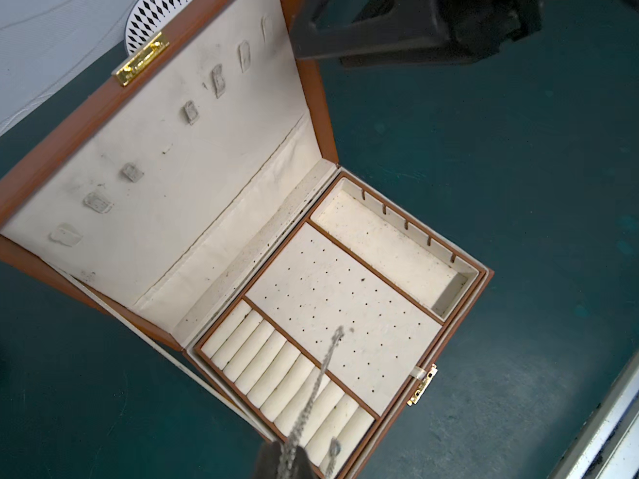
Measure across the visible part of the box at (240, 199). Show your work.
Physical size ≈ 28.7 cm
Edges: (94, 93), (442, 347)
Size in the image = √((442 − 94)² + (347 − 93)²) = 431 px
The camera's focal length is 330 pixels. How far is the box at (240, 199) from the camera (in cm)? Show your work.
Distance from the camera = focal length × physical size ÷ size in the image = 330 × 28.7 ÷ 431 = 22.0 cm
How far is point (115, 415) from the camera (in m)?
0.334
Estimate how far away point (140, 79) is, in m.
0.173
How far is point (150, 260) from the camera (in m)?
0.243
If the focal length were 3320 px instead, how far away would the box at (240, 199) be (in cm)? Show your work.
Distance from the camera = focal length × physical size ÷ size in the image = 3320 × 28.7 ÷ 431 = 221.1 cm
